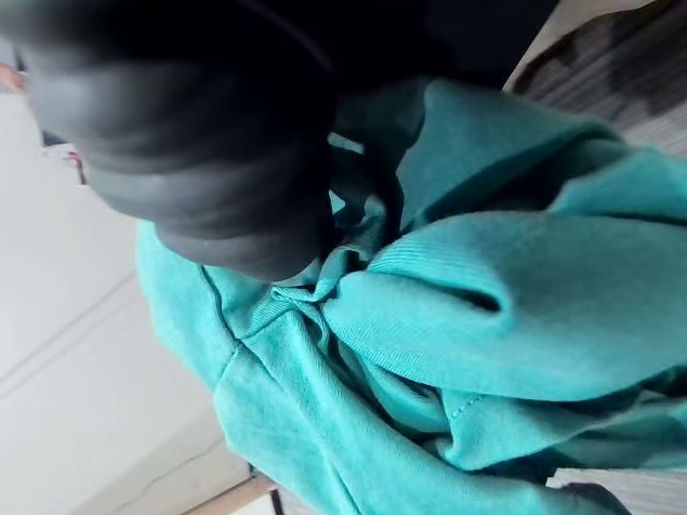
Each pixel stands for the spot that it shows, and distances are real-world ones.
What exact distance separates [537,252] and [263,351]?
8.1 centimetres

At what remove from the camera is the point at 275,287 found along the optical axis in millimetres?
100

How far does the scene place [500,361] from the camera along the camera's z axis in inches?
2.91

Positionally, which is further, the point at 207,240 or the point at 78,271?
the point at 78,271

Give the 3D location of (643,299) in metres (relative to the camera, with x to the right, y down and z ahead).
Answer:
(0.061, 0.009, 0.068)

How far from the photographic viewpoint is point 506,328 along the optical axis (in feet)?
0.229

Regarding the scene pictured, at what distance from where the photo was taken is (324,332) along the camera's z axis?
0.318 feet

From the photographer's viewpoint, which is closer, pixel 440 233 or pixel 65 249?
pixel 440 233

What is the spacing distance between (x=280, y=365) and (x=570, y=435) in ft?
0.255

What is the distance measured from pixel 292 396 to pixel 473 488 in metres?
0.055

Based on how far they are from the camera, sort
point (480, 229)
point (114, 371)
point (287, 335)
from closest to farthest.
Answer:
point (480, 229) < point (287, 335) < point (114, 371)

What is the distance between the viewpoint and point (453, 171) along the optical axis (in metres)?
0.081

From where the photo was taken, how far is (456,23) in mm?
75

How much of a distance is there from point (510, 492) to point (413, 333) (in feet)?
0.158

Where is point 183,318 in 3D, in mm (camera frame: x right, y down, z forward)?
(-55, 21, 111)

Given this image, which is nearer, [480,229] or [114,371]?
[480,229]

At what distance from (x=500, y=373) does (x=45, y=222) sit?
1.609m

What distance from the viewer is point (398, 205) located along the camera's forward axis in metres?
0.087

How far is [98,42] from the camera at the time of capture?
1.76 inches

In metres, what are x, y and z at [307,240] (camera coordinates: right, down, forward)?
(-0.009, -0.004, 0.085)

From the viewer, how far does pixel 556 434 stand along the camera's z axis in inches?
2.94

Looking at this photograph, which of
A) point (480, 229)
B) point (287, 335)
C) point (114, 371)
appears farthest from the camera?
point (114, 371)
